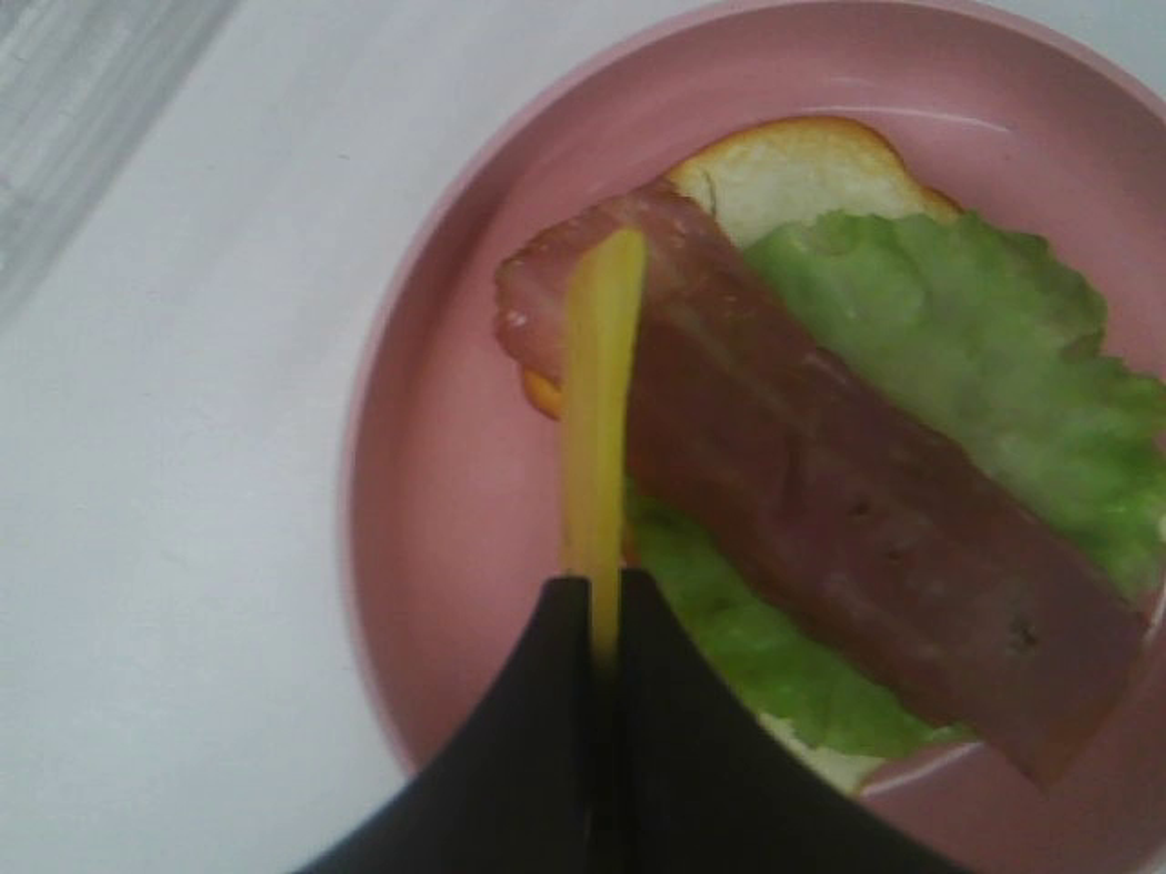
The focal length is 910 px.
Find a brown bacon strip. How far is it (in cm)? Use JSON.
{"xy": [857, 528], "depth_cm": 18.2}
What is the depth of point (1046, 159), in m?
0.20
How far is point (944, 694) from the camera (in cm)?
18.6
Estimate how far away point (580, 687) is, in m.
0.09
